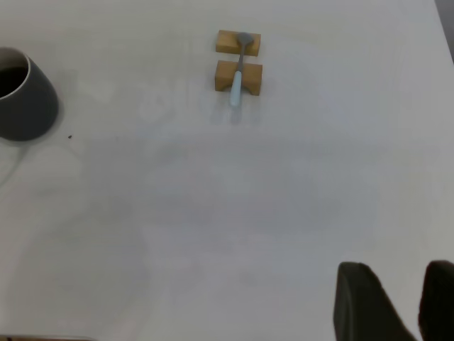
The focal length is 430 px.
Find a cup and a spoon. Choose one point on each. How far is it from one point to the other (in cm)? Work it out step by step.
Cup: at (24, 103), depth ≈ 50.7 cm
Spoon: at (237, 75), depth ≈ 57.0 cm
Gap across the image ≈ 25.5 cm
Depth gap = 57.0 - 50.7 = 6.3 cm
Straight-line distance = √(gap across the image² + depth gap²) = √(25.5² + 6.3²) = 26.3 cm
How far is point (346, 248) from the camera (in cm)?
48.5
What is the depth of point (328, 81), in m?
0.601
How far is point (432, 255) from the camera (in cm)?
48.2
